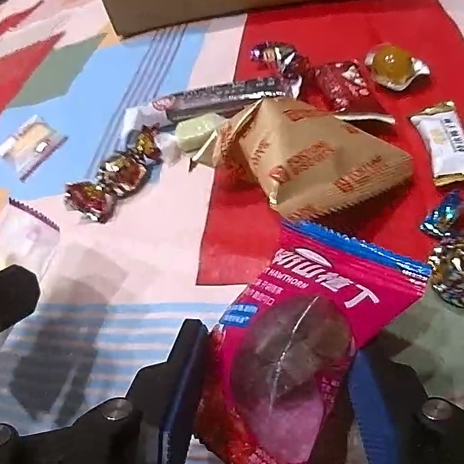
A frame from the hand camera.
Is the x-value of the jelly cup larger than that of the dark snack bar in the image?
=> Yes
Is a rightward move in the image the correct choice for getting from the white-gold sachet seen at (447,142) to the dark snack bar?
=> No
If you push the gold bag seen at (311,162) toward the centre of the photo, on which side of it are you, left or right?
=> Right
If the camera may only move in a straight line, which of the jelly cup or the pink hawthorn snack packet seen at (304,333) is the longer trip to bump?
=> The jelly cup
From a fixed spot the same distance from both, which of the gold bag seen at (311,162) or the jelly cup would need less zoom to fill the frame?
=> The gold bag
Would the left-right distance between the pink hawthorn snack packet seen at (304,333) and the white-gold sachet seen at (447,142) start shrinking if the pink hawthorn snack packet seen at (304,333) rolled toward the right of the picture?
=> Yes
